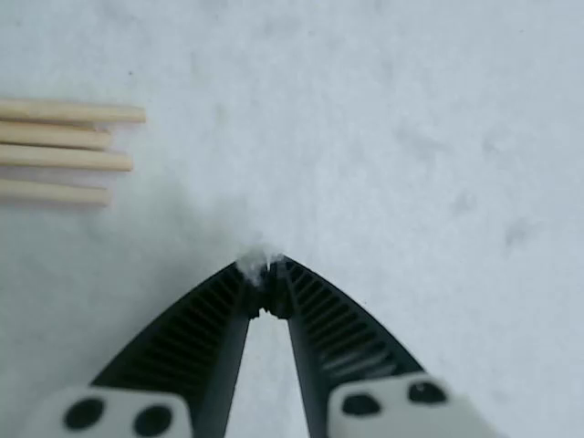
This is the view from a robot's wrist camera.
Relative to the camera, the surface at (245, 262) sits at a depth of 0.130 m.
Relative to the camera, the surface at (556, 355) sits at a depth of 0.172 m.
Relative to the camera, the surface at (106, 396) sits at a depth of 0.076 m.
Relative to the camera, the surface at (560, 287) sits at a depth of 0.174 m.
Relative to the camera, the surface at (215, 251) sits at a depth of 0.134 m.
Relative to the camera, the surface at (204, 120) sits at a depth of 0.134 m.
